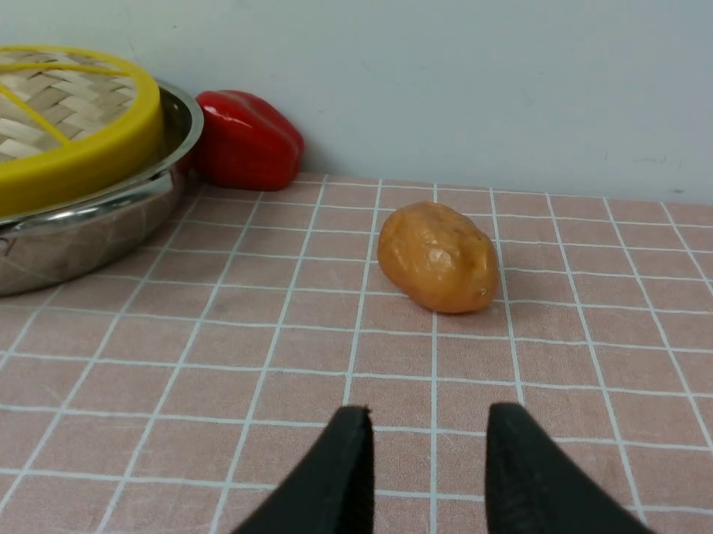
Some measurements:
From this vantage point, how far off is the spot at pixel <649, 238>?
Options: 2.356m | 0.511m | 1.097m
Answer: 0.511m
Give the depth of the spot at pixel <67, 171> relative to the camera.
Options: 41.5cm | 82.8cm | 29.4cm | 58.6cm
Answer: 41.5cm
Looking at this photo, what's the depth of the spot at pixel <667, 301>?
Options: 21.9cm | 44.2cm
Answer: 44.2cm
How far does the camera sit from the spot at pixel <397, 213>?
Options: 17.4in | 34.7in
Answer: 17.4in
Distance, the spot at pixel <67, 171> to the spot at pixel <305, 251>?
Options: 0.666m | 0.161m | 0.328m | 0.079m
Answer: 0.161m
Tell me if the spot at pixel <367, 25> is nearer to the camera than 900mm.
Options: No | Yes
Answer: Yes
